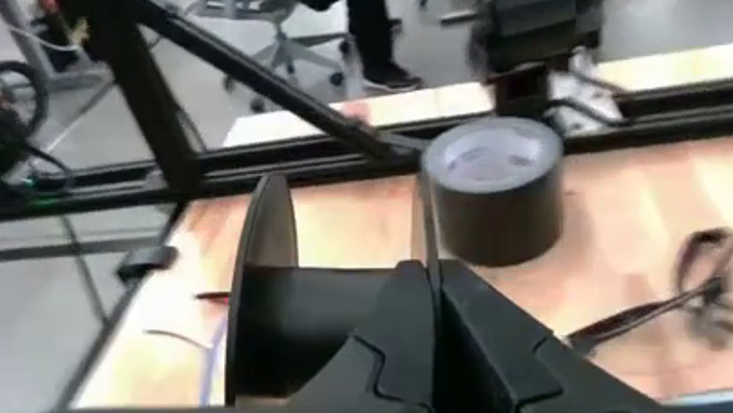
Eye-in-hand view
Query: Give the depth of the spot at pixel (x=418, y=67) relative to the camera.
1. 2.56 metres 2. 5.41 metres
Result: 1.
Query: If you measured from the camera, would the spot at pixel (x=632, y=19) or the spot at pixel (x=125, y=17) be closer?
1. the spot at pixel (x=632, y=19) 2. the spot at pixel (x=125, y=17)
Result: 2.
Query: what is the distance from camera to the spot at pixel (x=17, y=15) minus the distance to the spot at pixel (x=688, y=238)
1. 1.27 metres 2. 1.88 metres 3. 0.86 metres 4. 2.79 metres
Result: 4.
Query: Estimate depth: the spot at pixel (x=663, y=238).
1. 0.70 metres 2. 0.44 metres
Result: 2.
Query: Estimate the camera's range to the spot at pixel (x=42, y=312).
1. 1.92 metres 2. 0.95 metres 3. 3.85 metres 4. 7.74 metres
Result: 1.
